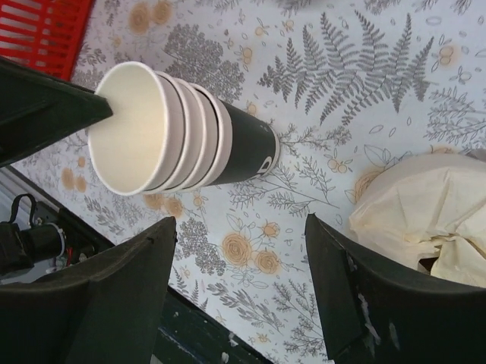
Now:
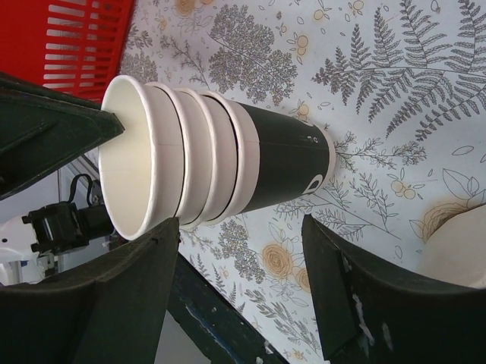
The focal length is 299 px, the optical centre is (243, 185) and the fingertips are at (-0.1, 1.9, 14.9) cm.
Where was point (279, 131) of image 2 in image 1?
[242, 120]
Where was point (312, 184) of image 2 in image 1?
[264, 165]
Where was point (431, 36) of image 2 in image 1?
[345, 45]
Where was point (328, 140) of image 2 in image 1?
[274, 132]
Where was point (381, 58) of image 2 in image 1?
[310, 63]
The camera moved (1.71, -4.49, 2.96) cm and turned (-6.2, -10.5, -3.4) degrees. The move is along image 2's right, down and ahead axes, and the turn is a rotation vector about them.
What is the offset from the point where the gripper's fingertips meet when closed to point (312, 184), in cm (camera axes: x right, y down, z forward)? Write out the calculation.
Match in image 1: (264, 165)
Lens distortion: small
Without the rotation = (264, 165) rotated by (6.2, 10.5, 3.4) degrees = (323, 134)
Parallax in y = 134 - 184 = -50 px
Pixels from centre = 134 - 185 = -51 px
Depth = (focal length * move down - pixels from centre * move ahead) / parallax = (299 * (-4.49) - (-51) * 2.96) / (-50) = (-1342.51 - (-150.96)) / (-50) = -1191.55 / (-50) = 23.8 cm
Right of the camera = (x - centre x) * depth / focal length = (312 - 243) * 23.8 / 299 = 5.5 cm
Down from the camera = (y - centre y) * depth / focal length = (184 - 185) * 23.8 / 299 = -0.1 cm
From the fingertips = (right, down, depth) - fingertips = (5.5, -0.1, 23.8) - (-0.1, 1.9, 14.9) = (5.6, -2.0, 8.9) cm
Between the fingers? no
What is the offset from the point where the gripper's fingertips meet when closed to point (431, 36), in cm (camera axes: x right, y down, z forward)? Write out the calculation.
Match in image 1: (345, 45)
Lens distortion: small
Without the rotation = (345, 45) rotated by (6.2, 10.5, 3.4) degrees = (431, -3)
Parallax in y = -3 - 36 = -39 px
Pixels from centre = -3 - 185 = -188 px
Depth = (focal length * move down - pixels from centre * move ahead) / parallax = (299 * (-4.49) - (-188) * 2.96) / (-39) = (-1342.51 - (-556.48)) / (-39) = -786.03 / (-39) = 20.2 cm
Right of the camera ≈ 12.9 cm
Down from the camera ≈ -10.2 cm
From the fingertips = (right, down, depth) - fingertips = (12.9, -10.2, 20.2) - (-0.1, 1.9, 14.9) = (13.0, -12.1, 5.3) cm
Between the fingers? no
